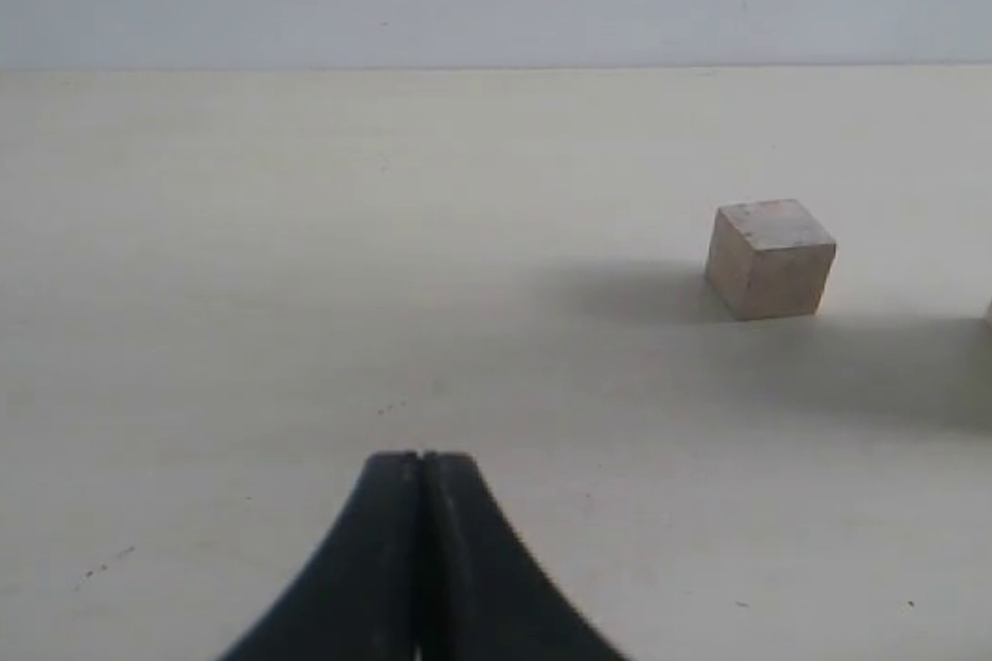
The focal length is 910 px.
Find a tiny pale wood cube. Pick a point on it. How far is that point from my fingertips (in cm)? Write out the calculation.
Where the fingertips would meet: pixel (432, 521), depth: about 12.0 cm
Tiny pale wood cube: pixel (771, 257), depth: about 40.9 cm
Ahead = object depth - fingertip depth = 40.9 - 12.0 = 28.9 cm
Right of the fingertips: about 15.5 cm
Down from the fingertips: about -4.0 cm
Total distance = sqrt(ahead^2 + right^2 + down^2) = sqrt(28.9^2 + 15.5^2 + (-4.0)^2) = 33.0 cm
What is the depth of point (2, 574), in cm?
31.8
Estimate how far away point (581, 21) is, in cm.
64.9
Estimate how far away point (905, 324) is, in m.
0.425
